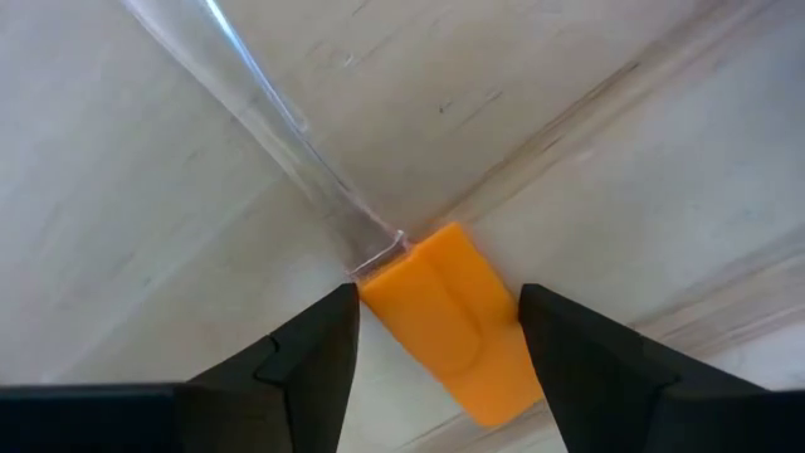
Q1. How far should you strafe to line up with the small orange utensil at pixel (x=459, y=321)?
A1. 0.1 inches to the right or so.

Q2. Looking at this photo, what's the depth of the small orange utensil at pixel (x=459, y=321)?
A2. It's roughly 3.8 inches from the lens.

